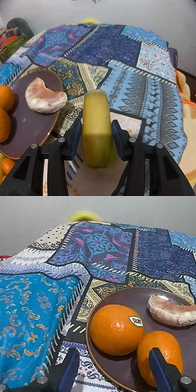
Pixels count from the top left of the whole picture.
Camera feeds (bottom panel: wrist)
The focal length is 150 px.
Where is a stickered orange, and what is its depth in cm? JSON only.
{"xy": [116, 330], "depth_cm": 15.9}
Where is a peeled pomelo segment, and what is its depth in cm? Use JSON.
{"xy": [176, 311], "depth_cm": 22.4}
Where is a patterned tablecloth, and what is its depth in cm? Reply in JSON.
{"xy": [0, 326], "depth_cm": 16.2}
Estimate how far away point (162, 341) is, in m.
0.14
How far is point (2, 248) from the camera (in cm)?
100.0
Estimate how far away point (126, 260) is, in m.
0.38
